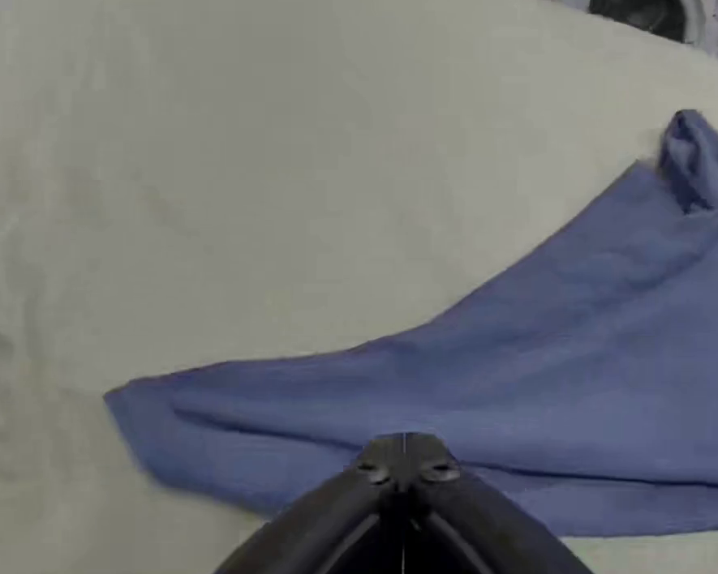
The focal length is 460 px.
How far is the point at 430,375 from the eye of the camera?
229 millimetres

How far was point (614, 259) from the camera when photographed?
0.950ft

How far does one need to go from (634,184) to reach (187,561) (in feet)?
1.345

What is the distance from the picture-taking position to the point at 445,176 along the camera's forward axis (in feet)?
1.090

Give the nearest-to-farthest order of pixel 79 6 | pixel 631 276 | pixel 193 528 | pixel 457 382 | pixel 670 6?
pixel 193 528 < pixel 457 382 < pixel 631 276 < pixel 79 6 < pixel 670 6

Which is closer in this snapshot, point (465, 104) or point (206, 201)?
point (206, 201)

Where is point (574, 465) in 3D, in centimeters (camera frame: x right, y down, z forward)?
(10.5, 9.2, 20.5)

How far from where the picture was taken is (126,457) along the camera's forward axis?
0.188 metres

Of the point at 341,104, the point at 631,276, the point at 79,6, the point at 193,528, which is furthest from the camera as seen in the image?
the point at 79,6

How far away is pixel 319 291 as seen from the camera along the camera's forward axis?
258 mm

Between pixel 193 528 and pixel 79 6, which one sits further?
pixel 79 6

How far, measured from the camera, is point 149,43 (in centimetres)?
41.4

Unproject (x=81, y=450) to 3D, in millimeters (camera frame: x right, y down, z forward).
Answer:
(-129, 79, 185)

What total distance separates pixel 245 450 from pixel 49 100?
358mm

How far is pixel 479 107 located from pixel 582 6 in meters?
1.190

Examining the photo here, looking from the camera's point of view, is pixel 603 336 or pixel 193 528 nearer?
pixel 193 528

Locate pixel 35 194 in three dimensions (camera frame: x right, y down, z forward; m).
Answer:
(-0.227, -0.057, 0.270)

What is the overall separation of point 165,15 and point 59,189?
32.4 centimetres

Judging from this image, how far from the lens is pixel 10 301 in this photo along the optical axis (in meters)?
0.219

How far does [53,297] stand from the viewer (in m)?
0.227

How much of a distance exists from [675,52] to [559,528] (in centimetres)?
93.7

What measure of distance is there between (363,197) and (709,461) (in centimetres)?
27.6

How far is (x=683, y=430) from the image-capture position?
0.217 metres
